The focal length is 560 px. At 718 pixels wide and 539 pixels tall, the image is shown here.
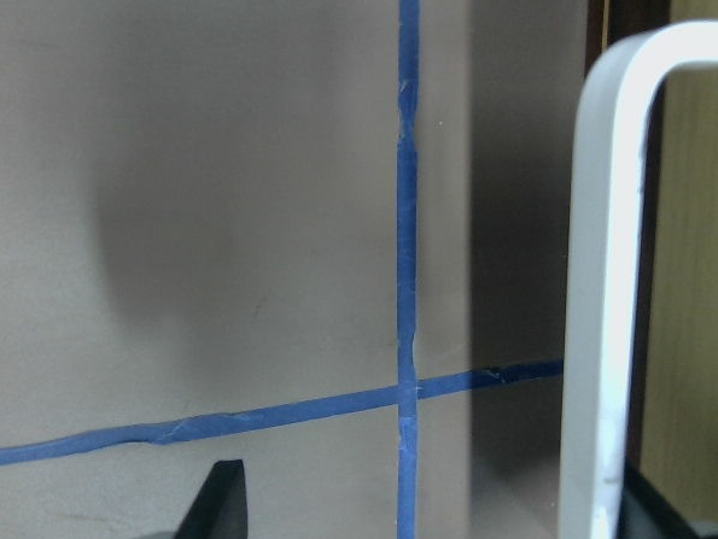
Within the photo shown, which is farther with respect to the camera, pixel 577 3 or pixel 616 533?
pixel 577 3

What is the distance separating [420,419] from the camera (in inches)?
11.26

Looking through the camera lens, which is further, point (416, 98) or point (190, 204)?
point (416, 98)

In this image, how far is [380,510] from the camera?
28.9 centimetres

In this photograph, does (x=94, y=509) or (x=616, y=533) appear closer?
(x=616, y=533)

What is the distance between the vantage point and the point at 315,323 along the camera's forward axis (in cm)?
25.8

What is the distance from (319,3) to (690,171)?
158 mm

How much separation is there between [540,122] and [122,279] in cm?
20.6

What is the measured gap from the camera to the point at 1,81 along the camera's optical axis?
20.1cm

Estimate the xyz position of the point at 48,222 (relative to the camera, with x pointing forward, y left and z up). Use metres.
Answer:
(0.215, 0.118, 0.018)

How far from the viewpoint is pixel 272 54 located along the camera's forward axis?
0.755ft

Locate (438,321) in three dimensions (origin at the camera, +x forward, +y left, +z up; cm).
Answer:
(27.9, -4.0, -2.6)

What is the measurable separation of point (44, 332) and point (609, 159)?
21.1 cm

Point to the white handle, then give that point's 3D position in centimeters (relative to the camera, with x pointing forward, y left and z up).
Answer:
(607, 338), at (13.5, -6.1, -1.7)

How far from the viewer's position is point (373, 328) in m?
0.268

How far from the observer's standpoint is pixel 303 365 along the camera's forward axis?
0.260m

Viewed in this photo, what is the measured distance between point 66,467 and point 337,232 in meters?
0.151

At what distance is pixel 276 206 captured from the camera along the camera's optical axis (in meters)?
0.243
